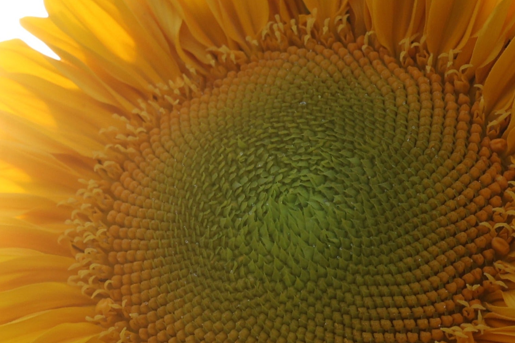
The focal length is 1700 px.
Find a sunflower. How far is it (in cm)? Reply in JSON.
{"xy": [290, 238], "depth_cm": 39.0}
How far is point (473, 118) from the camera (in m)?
0.378
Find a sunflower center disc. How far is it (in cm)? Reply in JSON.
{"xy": [293, 235], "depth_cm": 39.0}
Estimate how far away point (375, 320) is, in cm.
38.0
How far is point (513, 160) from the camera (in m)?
0.371
